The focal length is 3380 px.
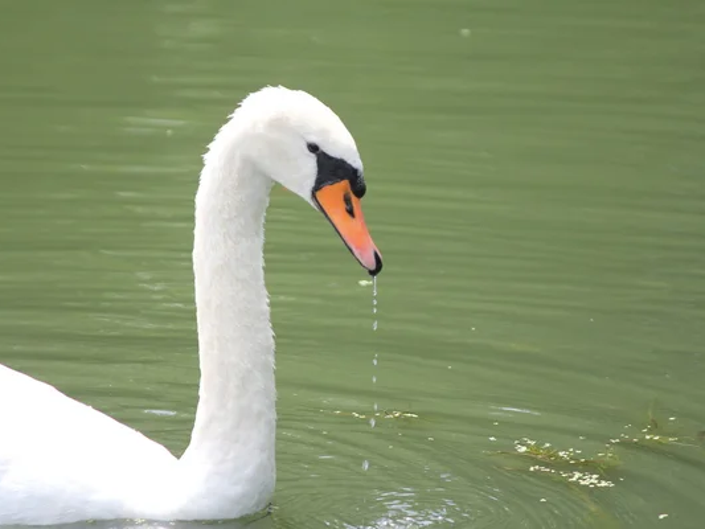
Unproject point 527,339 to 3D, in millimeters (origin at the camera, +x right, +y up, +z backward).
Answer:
(831, -356, -16059)

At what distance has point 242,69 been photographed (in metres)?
27.3

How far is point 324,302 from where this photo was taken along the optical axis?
1695 centimetres

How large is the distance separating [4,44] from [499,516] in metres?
17.3

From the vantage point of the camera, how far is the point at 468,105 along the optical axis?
25.7 m

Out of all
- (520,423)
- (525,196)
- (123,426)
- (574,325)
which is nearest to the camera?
(123,426)

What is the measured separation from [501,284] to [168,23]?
13.5m

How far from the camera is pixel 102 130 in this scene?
23304 mm

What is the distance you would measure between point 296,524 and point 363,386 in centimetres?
294

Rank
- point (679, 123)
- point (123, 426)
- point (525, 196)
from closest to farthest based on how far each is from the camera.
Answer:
point (123, 426) < point (525, 196) < point (679, 123)

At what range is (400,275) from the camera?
59.0ft

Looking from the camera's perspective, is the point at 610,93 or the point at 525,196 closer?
the point at 525,196

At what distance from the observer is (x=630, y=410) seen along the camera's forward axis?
47.3 ft

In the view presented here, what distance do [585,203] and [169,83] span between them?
599cm

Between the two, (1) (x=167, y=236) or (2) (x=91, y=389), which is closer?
(2) (x=91, y=389)

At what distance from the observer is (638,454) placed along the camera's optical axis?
13.4 m

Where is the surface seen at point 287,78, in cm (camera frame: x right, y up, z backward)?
(-51, 146, -2644)

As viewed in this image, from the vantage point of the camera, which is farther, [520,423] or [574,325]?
[574,325]

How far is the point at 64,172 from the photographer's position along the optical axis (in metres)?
21.2

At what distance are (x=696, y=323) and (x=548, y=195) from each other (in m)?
4.71

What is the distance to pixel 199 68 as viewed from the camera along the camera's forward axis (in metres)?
27.3

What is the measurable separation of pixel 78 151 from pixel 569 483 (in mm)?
9863

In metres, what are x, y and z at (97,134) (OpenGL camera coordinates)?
(-1.74, 0.89, -23.07)
